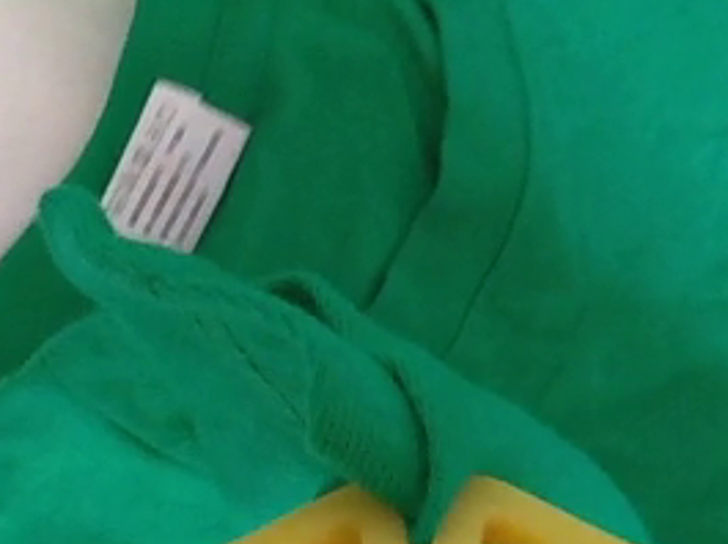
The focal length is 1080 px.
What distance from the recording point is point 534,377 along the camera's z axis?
24.0 centimetres

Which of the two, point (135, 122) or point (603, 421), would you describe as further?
point (603, 421)

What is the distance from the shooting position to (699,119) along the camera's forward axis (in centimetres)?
25.1

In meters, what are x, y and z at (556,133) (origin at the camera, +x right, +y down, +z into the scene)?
(0.044, -0.031, 0.241)

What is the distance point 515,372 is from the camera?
239 millimetres

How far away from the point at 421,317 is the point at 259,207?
4.2 cm

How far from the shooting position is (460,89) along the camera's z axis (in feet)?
0.761

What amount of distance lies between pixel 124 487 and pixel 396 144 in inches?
3.56

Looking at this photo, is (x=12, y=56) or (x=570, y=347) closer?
(x=12, y=56)

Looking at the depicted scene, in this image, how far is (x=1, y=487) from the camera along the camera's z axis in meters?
0.186

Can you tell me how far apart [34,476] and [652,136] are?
0.496ft

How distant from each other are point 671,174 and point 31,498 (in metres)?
0.154

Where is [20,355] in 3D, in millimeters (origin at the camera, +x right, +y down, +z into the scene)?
(-65, 15, 210)

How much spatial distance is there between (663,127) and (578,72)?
25 millimetres

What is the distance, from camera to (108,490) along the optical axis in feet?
0.609

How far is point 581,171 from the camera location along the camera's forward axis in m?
0.243

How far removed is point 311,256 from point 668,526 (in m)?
0.103

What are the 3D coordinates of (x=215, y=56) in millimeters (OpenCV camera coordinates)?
(-30, -44, 218)

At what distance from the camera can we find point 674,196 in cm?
25.0

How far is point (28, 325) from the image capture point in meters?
0.211
